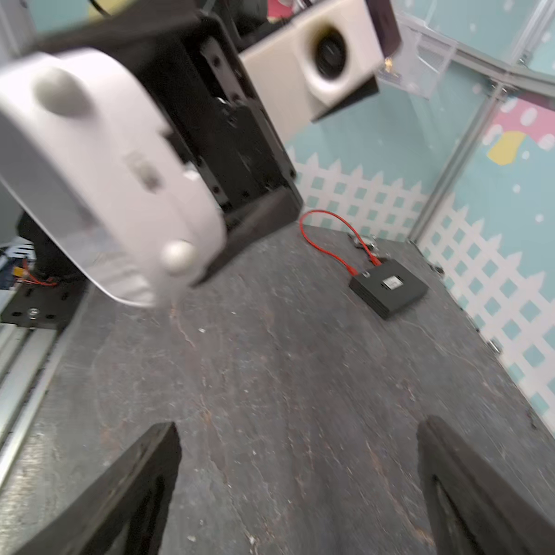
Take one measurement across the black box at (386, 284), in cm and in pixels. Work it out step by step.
True size ~ 10.5 cm
Edges: (370, 269), (408, 305)
Size in pixels = sqrt((408 - 370)**2 + (305 - 269)**2) = 52 px
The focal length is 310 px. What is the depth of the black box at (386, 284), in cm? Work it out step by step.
Depth = focal length * true size / size in pixels = 310 * 10.5 / 52 = 62.6 cm
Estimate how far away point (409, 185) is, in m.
0.821
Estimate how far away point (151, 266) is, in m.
0.108
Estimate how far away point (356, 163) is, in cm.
76.2
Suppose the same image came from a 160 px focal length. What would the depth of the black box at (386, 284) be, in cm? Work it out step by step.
Depth = focal length * true size / size in pixels = 160 * 10.5 / 52 = 32.3 cm
